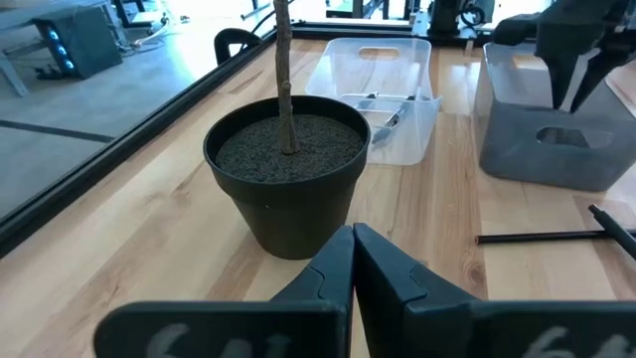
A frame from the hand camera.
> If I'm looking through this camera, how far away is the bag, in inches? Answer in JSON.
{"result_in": null}
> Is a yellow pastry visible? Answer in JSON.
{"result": false}
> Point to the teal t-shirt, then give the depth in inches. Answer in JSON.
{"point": null, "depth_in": null}
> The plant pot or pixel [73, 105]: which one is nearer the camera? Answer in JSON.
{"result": "plant pot"}
